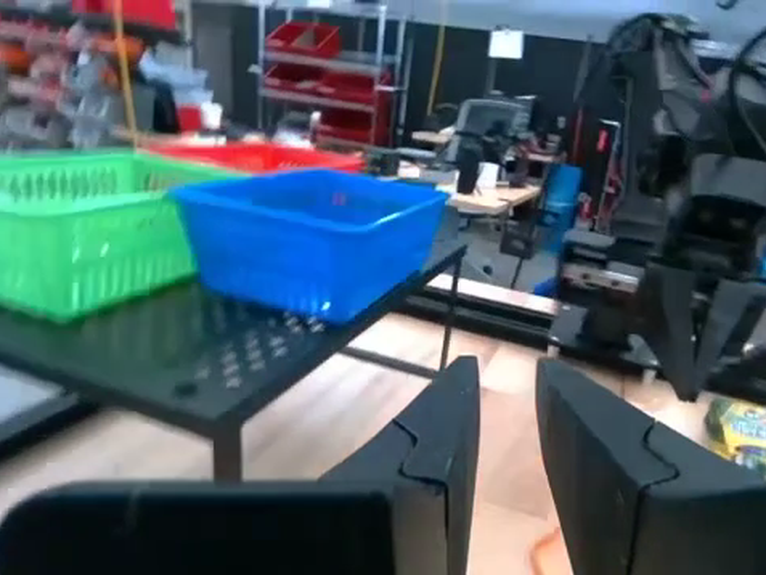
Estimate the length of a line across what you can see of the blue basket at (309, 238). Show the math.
Real size: about 14.6 cm
Opposite edges: (183, 220), (422, 262)
Apparent size = sqrt((422 - 183)^2 + (262 - 220)^2) = 243 px
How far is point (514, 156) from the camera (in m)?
2.405
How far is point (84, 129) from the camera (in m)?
2.370
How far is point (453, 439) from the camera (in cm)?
7.0
